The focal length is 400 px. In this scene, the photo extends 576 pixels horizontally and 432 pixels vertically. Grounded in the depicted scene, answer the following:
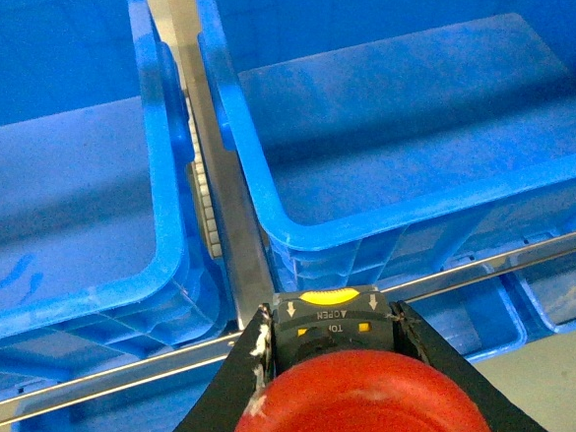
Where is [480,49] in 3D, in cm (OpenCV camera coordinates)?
(24.2, -21.1, 50.0)

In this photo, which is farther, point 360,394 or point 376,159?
point 376,159

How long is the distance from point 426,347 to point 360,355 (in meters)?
0.017

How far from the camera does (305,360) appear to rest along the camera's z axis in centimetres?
7.2

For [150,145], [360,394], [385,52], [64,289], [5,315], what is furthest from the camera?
[385,52]

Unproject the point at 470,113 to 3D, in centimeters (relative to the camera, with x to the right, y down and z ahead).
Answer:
(21.1, -11.9, 45.8)

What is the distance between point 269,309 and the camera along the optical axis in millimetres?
84

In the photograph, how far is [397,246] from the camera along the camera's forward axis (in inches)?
10.27

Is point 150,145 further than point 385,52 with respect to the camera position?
No

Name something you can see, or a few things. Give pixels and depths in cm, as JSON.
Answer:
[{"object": "red button", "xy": [362, 414], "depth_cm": 5.8}]

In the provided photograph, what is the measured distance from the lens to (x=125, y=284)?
20.3 centimetres

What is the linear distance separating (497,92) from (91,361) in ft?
1.660

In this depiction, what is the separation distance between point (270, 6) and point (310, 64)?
90 mm

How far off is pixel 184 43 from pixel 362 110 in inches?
9.07

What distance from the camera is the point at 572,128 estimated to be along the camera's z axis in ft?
1.450

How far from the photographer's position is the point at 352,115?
1.509 ft

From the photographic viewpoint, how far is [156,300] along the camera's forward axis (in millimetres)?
220

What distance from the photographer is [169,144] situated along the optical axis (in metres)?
0.249
